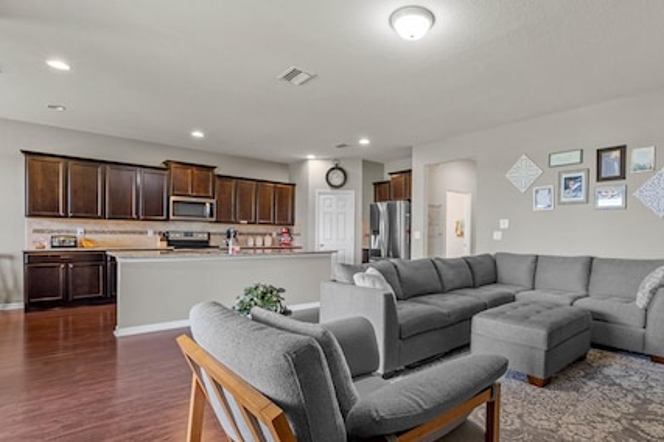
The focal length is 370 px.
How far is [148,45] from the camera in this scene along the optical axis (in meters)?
3.27

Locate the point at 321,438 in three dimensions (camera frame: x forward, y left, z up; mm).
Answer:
(881, 17, -520)

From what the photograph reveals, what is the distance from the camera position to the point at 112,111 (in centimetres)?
519

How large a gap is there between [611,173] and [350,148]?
4.18 metres

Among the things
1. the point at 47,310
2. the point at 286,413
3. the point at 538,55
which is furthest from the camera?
the point at 47,310

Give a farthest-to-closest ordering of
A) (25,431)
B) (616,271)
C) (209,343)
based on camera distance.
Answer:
(616,271) → (25,431) → (209,343)

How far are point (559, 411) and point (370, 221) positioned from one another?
230 inches

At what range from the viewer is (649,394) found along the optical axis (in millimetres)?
2251

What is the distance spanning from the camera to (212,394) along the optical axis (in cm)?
131

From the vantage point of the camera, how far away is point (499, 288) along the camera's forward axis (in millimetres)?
4123

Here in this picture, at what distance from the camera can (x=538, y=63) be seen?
3056 millimetres

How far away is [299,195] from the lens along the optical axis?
27.1ft

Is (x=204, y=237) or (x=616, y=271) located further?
(x=204, y=237)

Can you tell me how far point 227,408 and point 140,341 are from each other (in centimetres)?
333

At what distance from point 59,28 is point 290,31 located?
168 cm

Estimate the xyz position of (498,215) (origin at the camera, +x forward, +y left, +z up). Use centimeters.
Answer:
(499, -240, 7)

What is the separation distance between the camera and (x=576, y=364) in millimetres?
2849

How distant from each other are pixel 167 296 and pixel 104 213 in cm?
259

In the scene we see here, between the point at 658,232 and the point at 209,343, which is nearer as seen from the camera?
the point at 209,343

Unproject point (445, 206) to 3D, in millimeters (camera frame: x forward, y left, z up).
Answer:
(7016, -2279, 275)

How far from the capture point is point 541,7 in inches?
89.5

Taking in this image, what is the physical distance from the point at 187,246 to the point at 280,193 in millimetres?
2089
